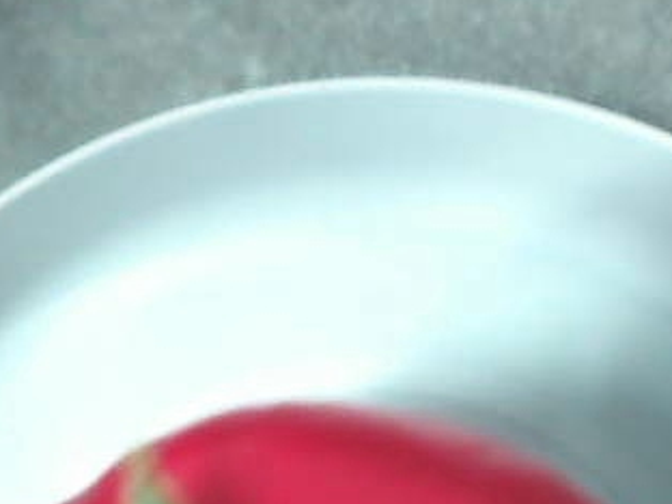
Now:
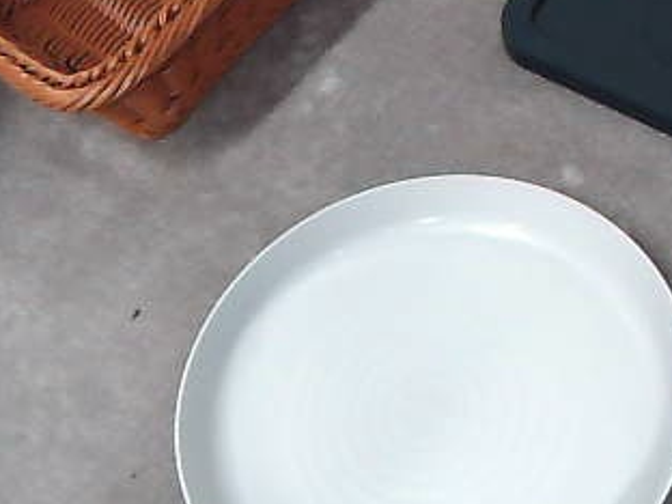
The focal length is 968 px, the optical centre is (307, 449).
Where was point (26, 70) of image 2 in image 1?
out of view
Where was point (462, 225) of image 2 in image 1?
[529, 220]
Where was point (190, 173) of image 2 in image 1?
out of view
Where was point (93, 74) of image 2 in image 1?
out of view
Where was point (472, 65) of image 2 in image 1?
out of view
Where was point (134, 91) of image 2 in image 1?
out of view
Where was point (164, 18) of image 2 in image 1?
out of view
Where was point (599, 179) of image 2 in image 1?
out of view
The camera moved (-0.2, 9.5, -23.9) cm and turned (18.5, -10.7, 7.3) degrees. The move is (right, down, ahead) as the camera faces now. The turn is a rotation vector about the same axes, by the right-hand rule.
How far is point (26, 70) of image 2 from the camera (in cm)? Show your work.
In image 1: out of view, so can't triangulate
Depth by eye ≈ 41.2 cm
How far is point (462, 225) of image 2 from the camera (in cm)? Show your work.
In image 1: (529, 220)
Lens distortion: small
With the camera's turn undone = (529, 220) rotated by (-18.5, 10.7, -7.3) degrees = (709, 494)
Disparity in y = 494 - 225 = 269 px
Pixels from centre = 494 - 449 = 45 px
Depth = (focal length × move down - pixels from centre × move ahead) / disparity = (968 × 9.5 - 45 × (-23.9)) / 269 = (9196 - (-1075.5)) / 269 = 10271.5 / 269 = 38.2 cm
